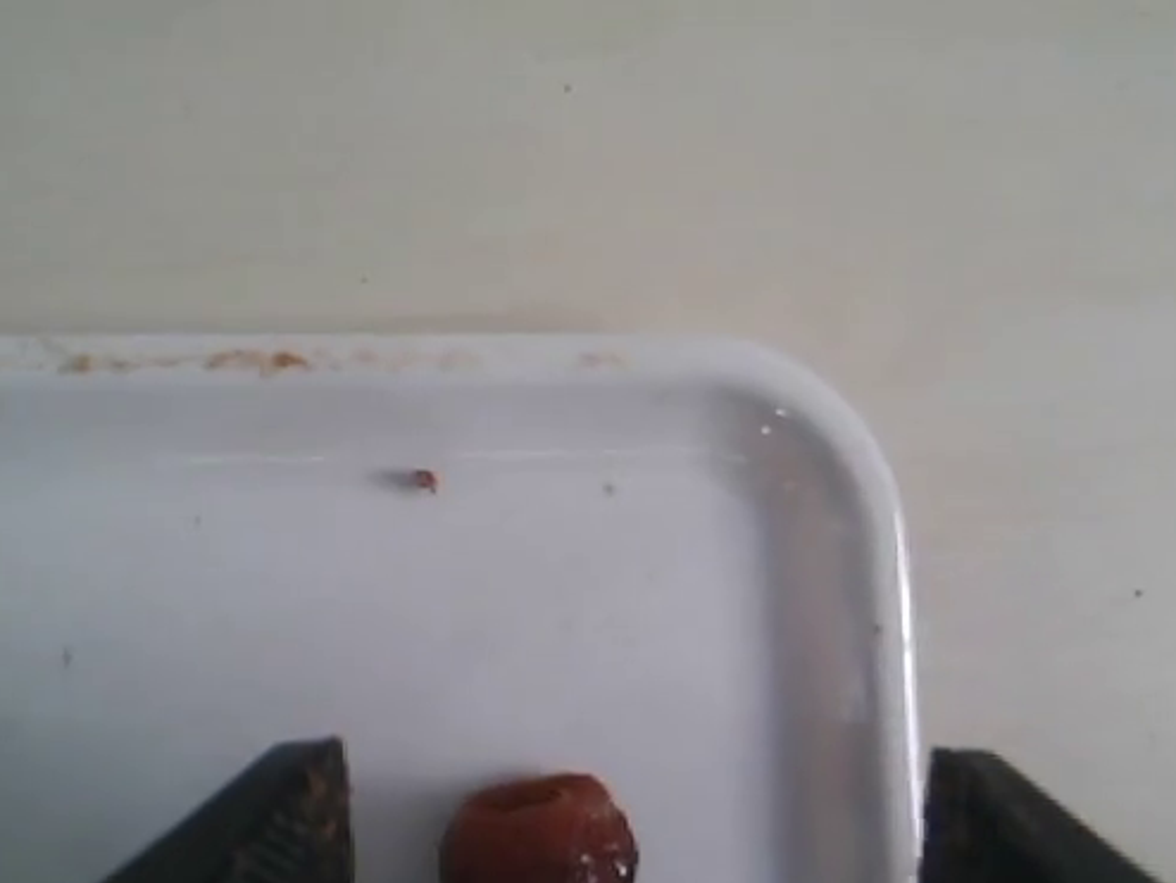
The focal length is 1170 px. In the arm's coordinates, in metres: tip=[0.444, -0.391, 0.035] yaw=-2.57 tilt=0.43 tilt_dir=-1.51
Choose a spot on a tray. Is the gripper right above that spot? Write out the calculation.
Tray: pixel (167, 553)
Where the gripper would land: (571, 742)
Error right in the picture ≈ -0.055 m
Error up in the picture ≈ 0.027 m
Picture right, in the arm's axes = (cos(yaw), sin(yaw)) = (cos(-2.57), sin(-2.57)) = (-0.841, -0.541)
Picture up, in the arm's axes = (-sin(yaw), cos(yaw)) = (0.541, -0.841)
Move = error right × picture right + error up × picture up = -0.055 × (-0.841, -0.541) + 0.027 × (0.541, -0.841) = (0.061, 0.007) m
Goal = tip + move = (0.444, -0.391) + (0.061, 0.007) = (0.505, -0.384) m
Distance to move = √(0.061² + 0.007²) = 0.061 m
Lined up (within 0.02 m)? 0.061 ≥ 0.02, so no
